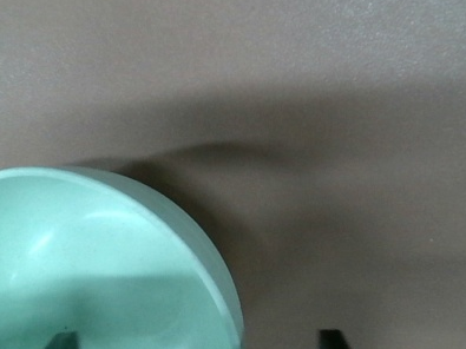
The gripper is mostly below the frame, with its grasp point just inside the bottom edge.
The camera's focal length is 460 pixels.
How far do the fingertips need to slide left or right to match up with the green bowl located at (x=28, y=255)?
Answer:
Roughly 7.9 centimetres to the left for the green bowl located at (x=28, y=255).
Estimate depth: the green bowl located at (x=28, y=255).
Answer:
Its depth is about 20.5 centimetres.
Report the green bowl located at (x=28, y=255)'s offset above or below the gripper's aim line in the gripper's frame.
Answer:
2.0 centimetres up in the wrist view.
